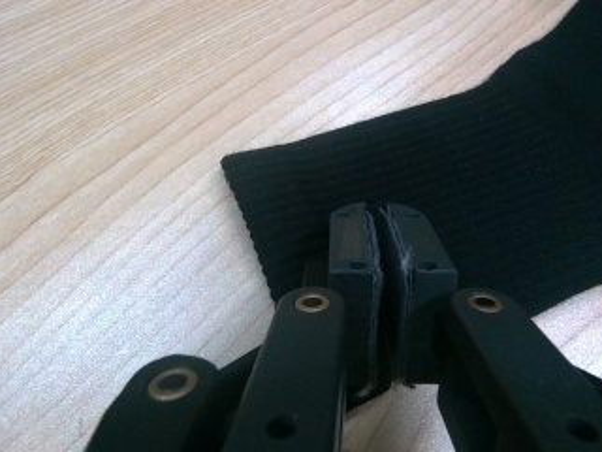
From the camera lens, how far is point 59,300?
0.114 metres

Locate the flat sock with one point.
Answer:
[540,177]

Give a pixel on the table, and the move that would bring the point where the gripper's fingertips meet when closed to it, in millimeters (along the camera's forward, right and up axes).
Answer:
(79, 142), offset (23, -89, 34)

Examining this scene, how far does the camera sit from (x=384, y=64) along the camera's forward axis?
144 mm

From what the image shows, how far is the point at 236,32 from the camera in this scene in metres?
0.152

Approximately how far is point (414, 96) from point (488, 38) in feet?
0.138

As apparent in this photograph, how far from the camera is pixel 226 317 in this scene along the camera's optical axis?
4.34 inches

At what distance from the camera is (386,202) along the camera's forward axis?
0.344 feet

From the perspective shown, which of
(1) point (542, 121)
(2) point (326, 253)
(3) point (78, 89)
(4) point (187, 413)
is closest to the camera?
(4) point (187, 413)

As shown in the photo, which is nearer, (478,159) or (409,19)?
(478,159)

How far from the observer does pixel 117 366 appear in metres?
0.107

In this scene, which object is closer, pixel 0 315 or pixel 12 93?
pixel 0 315

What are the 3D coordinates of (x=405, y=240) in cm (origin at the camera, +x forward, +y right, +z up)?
(8.2, 2.1, -0.3)

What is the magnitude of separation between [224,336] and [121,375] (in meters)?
0.027

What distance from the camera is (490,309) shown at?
2.62 inches

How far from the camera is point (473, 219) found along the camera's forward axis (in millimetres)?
100

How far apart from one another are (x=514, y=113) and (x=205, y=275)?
10.4cm

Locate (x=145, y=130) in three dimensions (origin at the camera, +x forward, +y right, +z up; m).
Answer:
(0.136, -0.049, 0.031)

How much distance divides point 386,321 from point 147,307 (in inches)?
2.55
